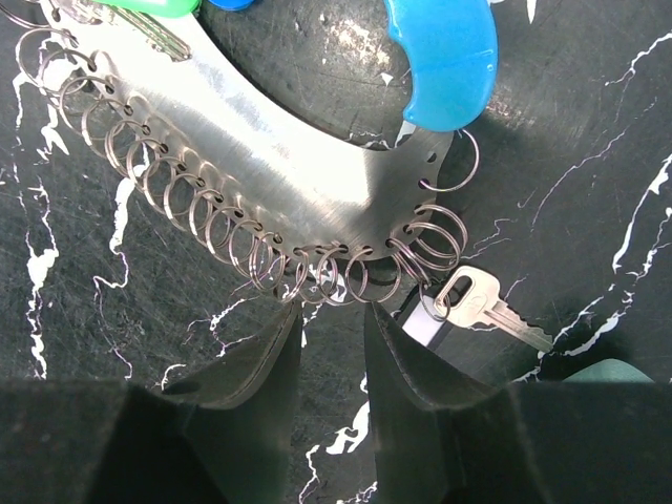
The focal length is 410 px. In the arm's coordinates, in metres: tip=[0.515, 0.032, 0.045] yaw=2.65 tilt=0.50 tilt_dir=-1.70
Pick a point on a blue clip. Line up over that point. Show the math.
Blue clip: pixel (446, 37)
Spot straight below the gripper: (344, 280)
Offset right in the image ≈ 0.032 m
Offset up in the image ≈ 0.089 m
Image right, in the arm's axes = (cos(yaw), sin(yaw)) = (cos(2.65), sin(2.65)) = (-0.882, 0.472)
Image up, in the arm's axes = (-sin(yaw), cos(yaw)) = (-0.472, -0.882)
Move = offset right × image right + offset up × image up = 0.032 × (-0.882, 0.472) + 0.089 × (-0.472, -0.882) = (-0.070, -0.063) m
Target = tip + move = (0.515, 0.032) + (-0.070, -0.063) = (0.445, -0.031) m
Length of the move = √((-0.070)² + (-0.063)²) = 0.094 m
Already lined up (within 0.02 m)? 0.094 ≥ 0.02, so no
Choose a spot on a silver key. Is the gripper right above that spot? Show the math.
Silver key: pixel (481, 305)
Spot straight below the gripper: (344, 280)
Offset right in the image ≈ 0.056 m
Offset up in the image ≈ -0.005 m
Image right, in the arm's axes = (cos(yaw), sin(yaw)) = (cos(2.65), sin(2.65)) = (-0.882, 0.472)
Image up, in the arm's axes = (-sin(yaw), cos(yaw)) = (-0.472, -0.882)
Move = offset right × image right + offset up × image up = 0.056 × (-0.882, 0.472) + (-0.005) × (-0.472, -0.882) = (-0.047, 0.031) m
Target = tip + move = (0.515, 0.032) + (-0.047, 0.031) = (0.468, 0.063) m
Length of the move = √((-0.047)² + 0.031²) = 0.056 m
Lined up (within 0.02 m)? 0.056 ≥ 0.02, so no
